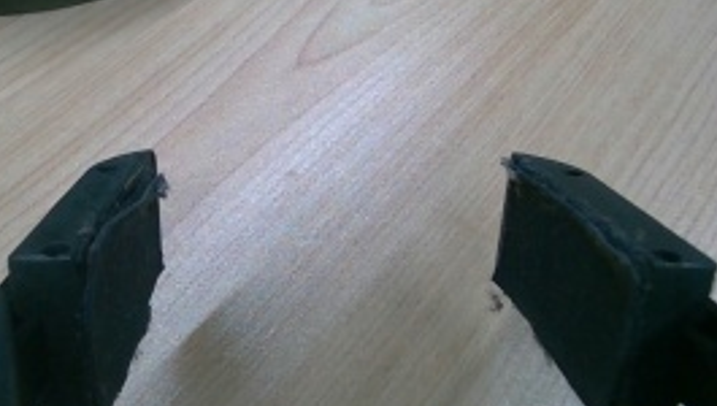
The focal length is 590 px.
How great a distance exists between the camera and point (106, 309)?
0.243ft

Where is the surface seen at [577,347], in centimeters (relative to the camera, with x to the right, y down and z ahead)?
(2.9, 1.9, 8.4)

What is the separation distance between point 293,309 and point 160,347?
0.090 feet

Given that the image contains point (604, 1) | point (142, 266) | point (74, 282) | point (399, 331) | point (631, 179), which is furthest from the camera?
point (604, 1)

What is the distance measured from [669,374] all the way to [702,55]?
0.384ft

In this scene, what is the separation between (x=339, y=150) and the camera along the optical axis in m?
0.140

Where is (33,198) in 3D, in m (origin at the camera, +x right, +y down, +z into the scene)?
(-0.075, -0.001, 0.127)

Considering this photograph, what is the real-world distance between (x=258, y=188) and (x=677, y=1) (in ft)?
0.423

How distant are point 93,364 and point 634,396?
6.6 centimetres

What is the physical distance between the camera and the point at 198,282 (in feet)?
0.397

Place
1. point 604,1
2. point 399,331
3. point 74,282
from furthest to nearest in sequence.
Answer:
1. point 604,1
2. point 399,331
3. point 74,282

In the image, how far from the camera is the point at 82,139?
0.136 metres

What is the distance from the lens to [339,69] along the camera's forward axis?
15.2 cm

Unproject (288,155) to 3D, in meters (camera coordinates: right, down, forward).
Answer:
(-0.017, -0.011, 0.138)

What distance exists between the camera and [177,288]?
0.393 feet

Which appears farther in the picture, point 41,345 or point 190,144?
point 190,144

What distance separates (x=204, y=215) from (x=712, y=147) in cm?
11.9

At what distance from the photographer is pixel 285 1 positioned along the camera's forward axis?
164 mm

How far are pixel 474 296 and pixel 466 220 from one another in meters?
0.017

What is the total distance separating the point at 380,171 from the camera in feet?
0.452

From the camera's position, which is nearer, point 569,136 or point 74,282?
point 74,282

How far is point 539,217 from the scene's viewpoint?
0.091 metres

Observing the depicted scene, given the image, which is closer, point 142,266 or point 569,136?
point 142,266
